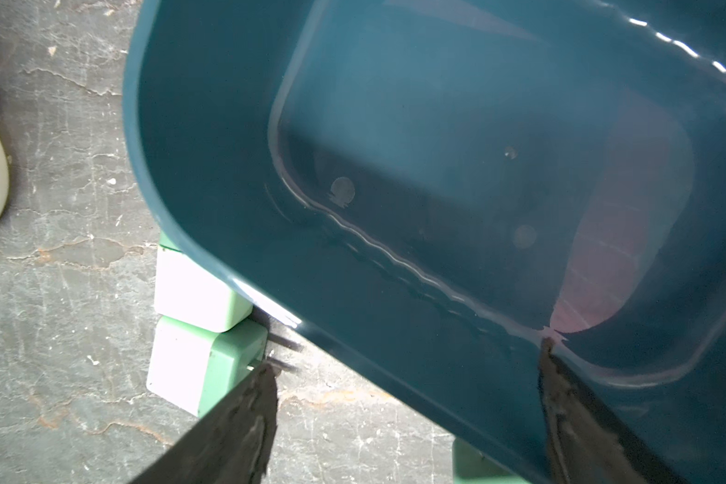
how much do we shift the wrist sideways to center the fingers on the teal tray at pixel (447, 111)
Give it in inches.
Roughly 0.7 in right.
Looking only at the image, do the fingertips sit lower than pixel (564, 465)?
No.
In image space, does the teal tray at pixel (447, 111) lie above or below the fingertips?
In the photo, the teal tray at pixel (447, 111) is above the fingertips.
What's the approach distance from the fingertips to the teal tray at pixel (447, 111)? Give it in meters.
It's 0.088 m.
